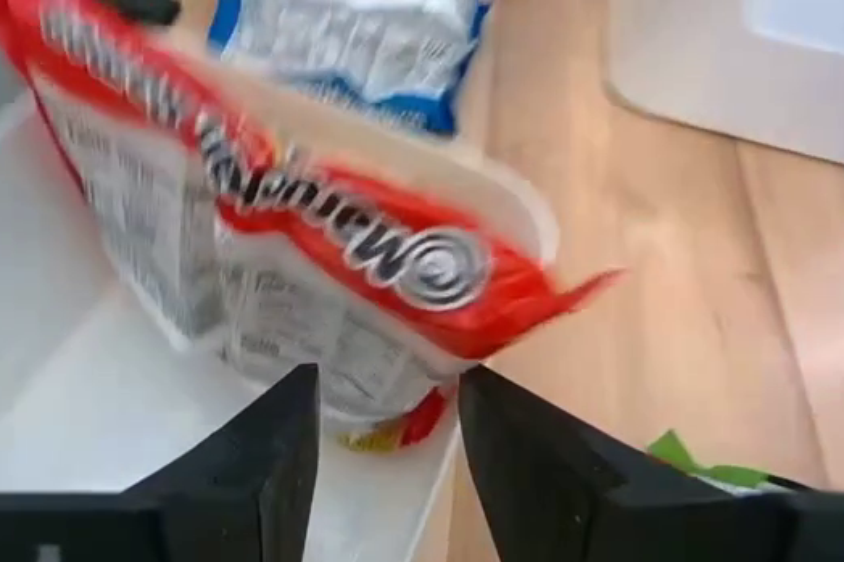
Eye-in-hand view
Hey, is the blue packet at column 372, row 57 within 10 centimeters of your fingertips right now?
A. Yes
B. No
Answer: B. No
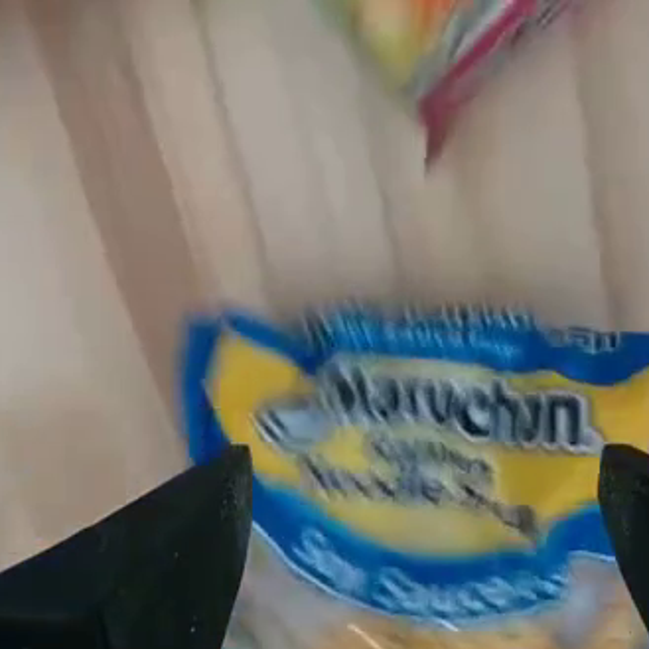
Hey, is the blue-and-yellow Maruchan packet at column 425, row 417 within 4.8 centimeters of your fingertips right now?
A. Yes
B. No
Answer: B. No
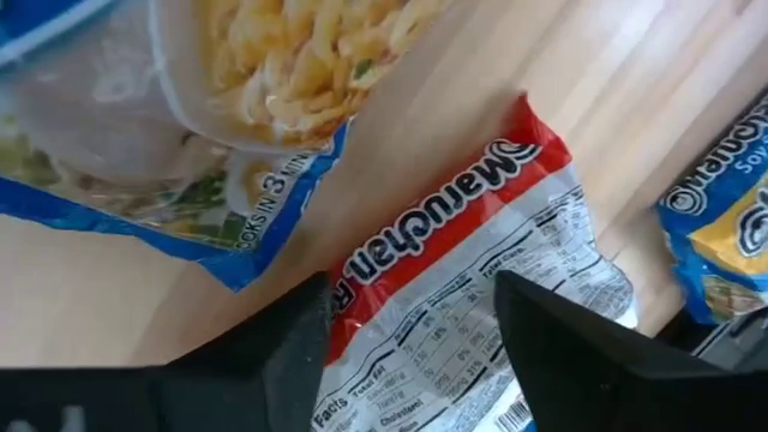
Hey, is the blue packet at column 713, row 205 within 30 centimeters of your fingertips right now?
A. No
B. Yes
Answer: B. Yes
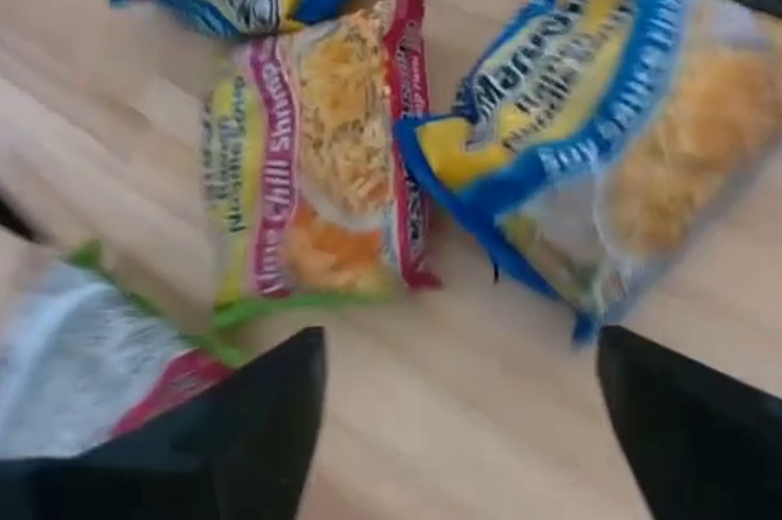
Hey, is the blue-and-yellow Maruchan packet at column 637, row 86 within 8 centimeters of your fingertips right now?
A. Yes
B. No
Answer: B. No
